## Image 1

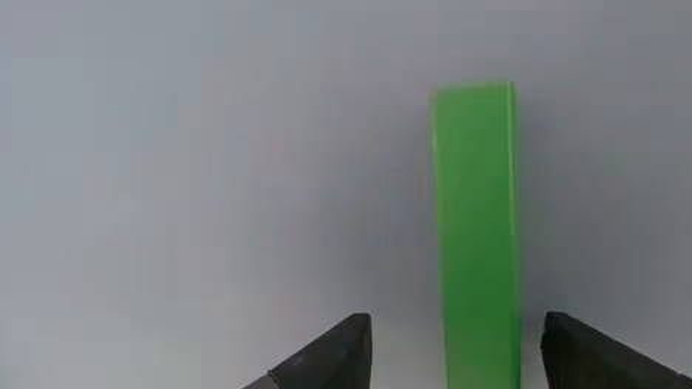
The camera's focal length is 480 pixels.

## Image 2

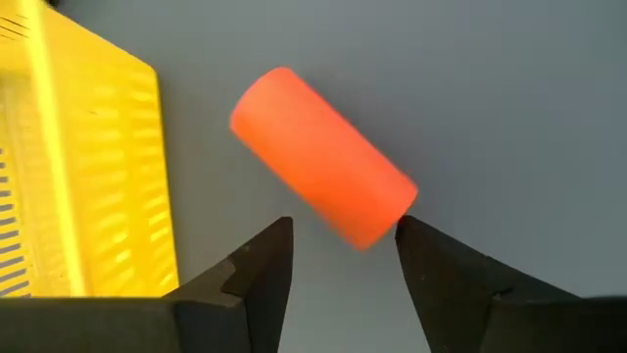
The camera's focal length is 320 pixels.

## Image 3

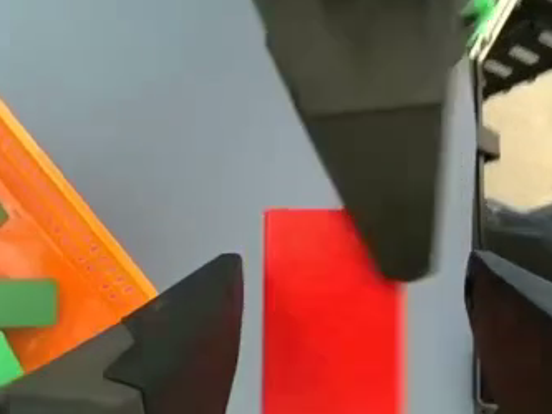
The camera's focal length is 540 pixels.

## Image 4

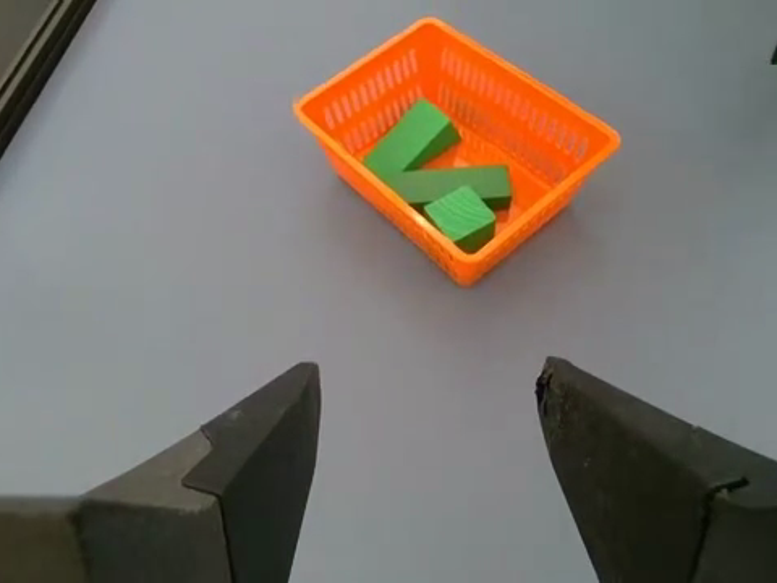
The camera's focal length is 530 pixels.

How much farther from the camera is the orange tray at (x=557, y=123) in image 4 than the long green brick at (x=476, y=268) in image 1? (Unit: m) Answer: 0.202 metres
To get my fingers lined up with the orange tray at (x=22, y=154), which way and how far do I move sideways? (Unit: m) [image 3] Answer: Left: 0.153 metres
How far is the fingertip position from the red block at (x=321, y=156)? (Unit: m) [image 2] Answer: Approx. 0.030 metres
